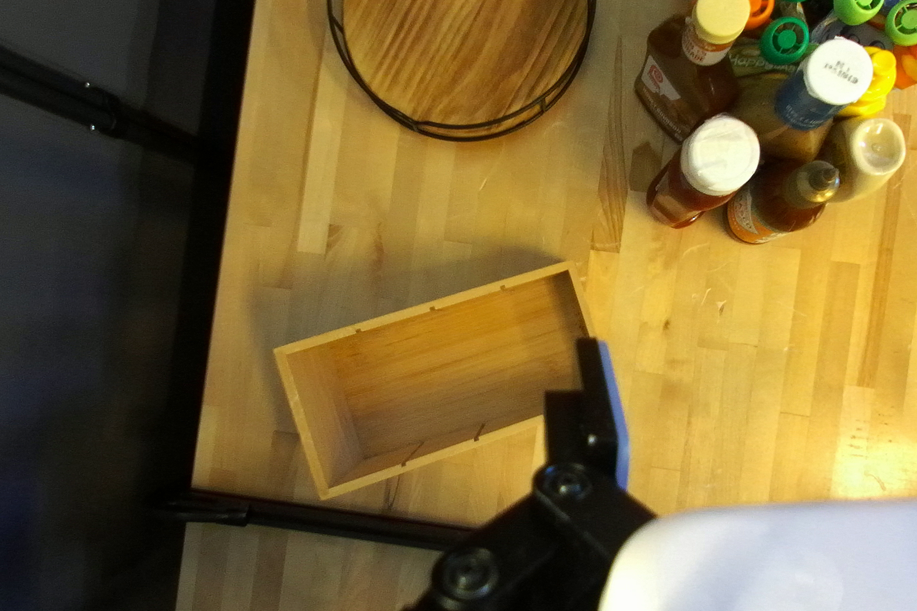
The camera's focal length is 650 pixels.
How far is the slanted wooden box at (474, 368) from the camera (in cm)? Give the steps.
True size ≈ 26.7 cm
Endpoints: (296, 424), (589, 333)
Size in pixels = √((589 − 296)² + (424 − 333)²) = 307 px
Depth = focal length × true size ÷ size in pixels = 650 × 26.7 ÷ 307 = 56.5 cm
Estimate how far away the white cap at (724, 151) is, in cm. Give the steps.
True size ≈ 5.8 cm
Endpoints: (692, 184), (749, 127)
Size in pixels = √((749 − 692)² + (184 − 127)²) = 81 px
Depth = focal length × true size ÷ size in pixels = 650 × 5.8 ÷ 81 = 46.5 cm
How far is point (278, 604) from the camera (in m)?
0.624
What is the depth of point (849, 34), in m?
0.479
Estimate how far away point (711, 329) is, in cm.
61.2
